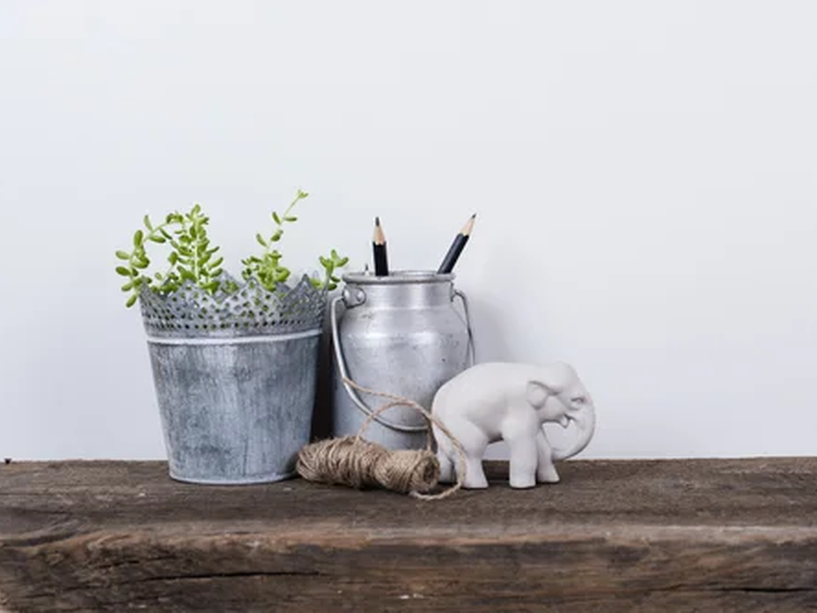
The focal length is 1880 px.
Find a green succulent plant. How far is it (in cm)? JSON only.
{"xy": [207, 258], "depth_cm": 114.0}
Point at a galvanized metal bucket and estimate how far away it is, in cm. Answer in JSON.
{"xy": [234, 378], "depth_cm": 112.7}
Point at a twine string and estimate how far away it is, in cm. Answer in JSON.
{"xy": [381, 459], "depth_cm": 110.9}
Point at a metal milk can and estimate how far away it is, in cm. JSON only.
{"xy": [396, 350], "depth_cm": 115.0}
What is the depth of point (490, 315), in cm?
122.5
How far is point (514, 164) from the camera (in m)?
1.221
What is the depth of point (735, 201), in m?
1.225
